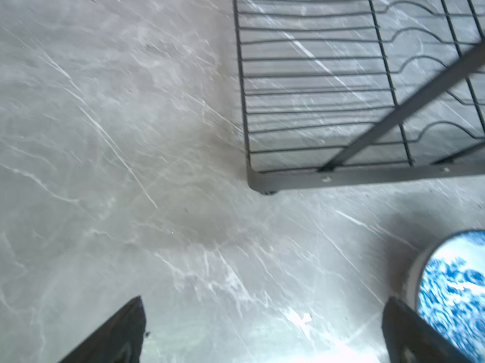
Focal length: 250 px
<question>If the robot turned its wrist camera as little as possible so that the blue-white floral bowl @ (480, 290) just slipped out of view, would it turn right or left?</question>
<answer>left</answer>
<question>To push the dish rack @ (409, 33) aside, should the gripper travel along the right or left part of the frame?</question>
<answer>right</answer>
